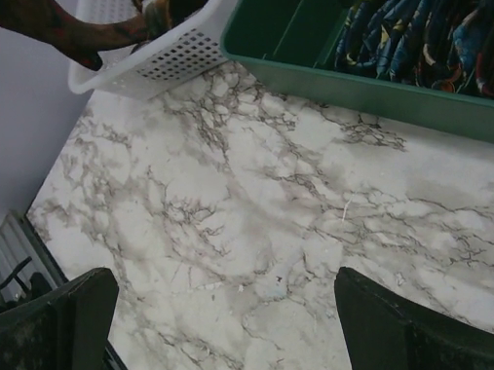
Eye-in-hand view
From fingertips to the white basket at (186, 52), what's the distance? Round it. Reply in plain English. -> Right now, the white basket at (186, 52) is 39cm from the gripper tips.
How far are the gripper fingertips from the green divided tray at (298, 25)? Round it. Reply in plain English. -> Distance from the fingertips to the green divided tray at (298, 25): 32cm.
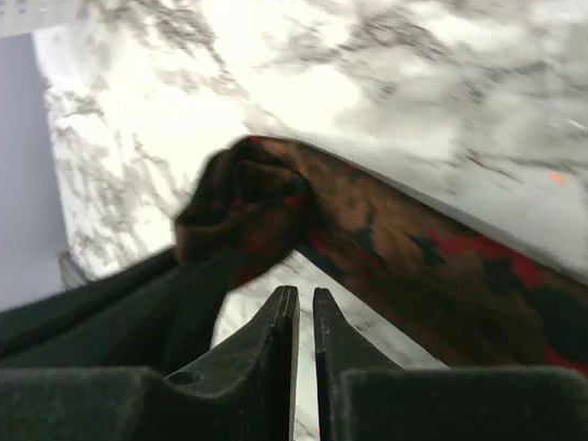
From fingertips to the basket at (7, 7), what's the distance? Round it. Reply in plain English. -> Right now, the basket at (7, 7) is 30cm from the gripper tips.
